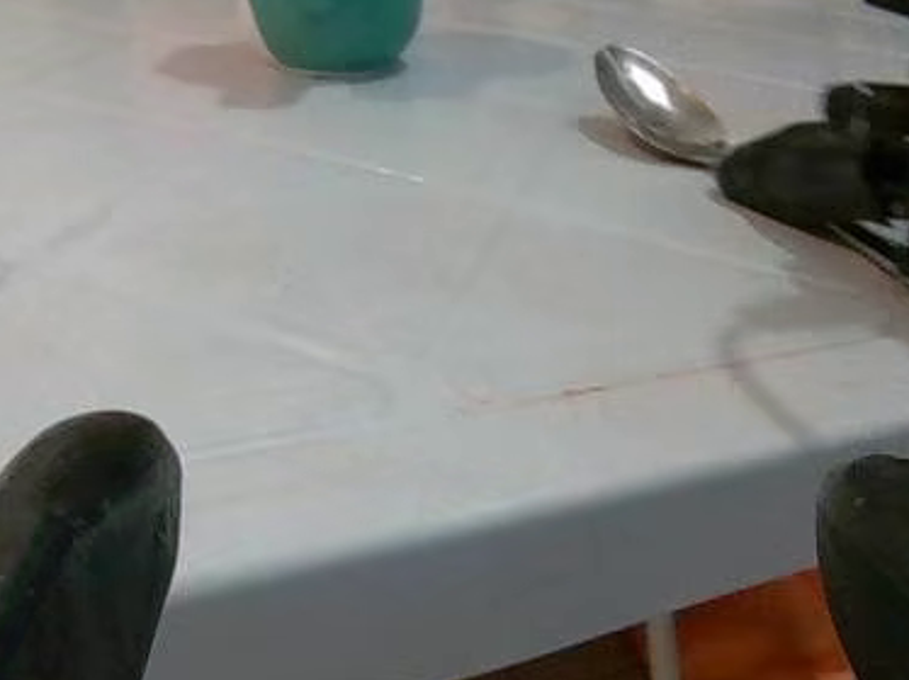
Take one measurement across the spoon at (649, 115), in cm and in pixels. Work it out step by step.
Actual size ≈ 2.6 cm
Endpoints: (632, 135), (679, 82)
Size in the image = √((679 - 632)² + (135 - 82)²) = 71 px
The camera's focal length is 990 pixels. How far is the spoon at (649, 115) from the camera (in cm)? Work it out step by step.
Distance = focal length · actual size / size in the image = 990 · 2.6 / 71 = 36.3 cm
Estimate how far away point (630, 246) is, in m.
0.278
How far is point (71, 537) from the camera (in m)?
0.073
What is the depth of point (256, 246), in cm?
26.4
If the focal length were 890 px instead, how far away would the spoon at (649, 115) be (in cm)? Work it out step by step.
Distance = focal length · actual size / size in the image = 890 · 2.6 / 71 = 32.6 cm
